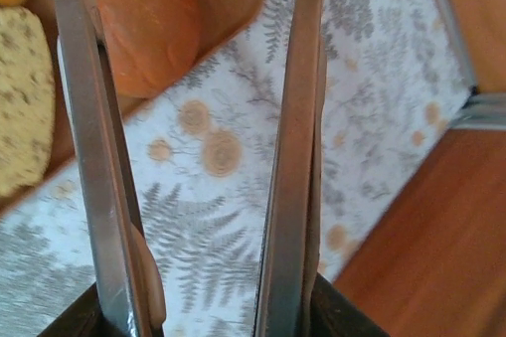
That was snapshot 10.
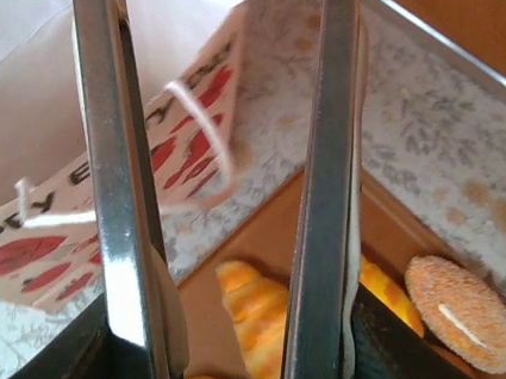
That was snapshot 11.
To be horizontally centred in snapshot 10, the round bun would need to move right.
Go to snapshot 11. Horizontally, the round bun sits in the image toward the right.
